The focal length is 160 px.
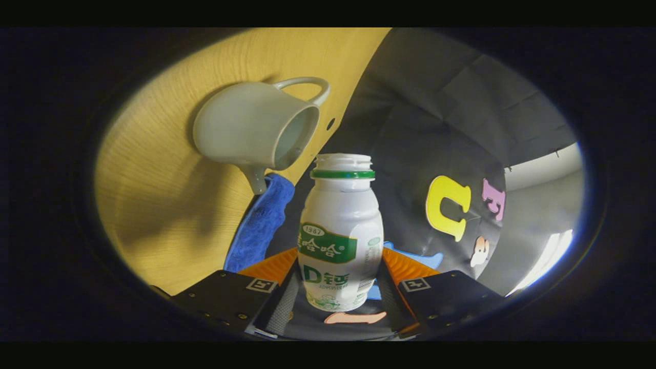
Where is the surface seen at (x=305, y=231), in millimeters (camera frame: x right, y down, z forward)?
(-15, 25, 96)

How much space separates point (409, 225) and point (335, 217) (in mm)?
605

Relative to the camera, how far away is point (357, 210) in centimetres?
8.9

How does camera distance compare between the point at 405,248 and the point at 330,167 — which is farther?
the point at 405,248

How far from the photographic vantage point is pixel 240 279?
0.222 ft

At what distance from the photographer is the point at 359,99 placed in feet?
1.872

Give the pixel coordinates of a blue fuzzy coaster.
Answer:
[261, 220]

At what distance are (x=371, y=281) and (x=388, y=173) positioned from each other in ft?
1.809

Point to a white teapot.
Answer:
(246, 130)

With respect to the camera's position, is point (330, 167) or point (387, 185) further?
point (387, 185)

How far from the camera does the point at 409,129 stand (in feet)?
1.865

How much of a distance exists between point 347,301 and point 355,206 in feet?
0.314

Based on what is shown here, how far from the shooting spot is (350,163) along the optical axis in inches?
3.53

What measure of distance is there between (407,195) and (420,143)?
0.283 meters

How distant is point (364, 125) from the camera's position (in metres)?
0.589

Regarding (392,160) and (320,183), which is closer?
(320,183)

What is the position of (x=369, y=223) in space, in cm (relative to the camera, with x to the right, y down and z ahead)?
(2.5, 1.8, 9.1)

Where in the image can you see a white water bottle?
[341,230]

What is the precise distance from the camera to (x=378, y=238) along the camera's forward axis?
0.324ft

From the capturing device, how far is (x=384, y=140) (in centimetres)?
58.6
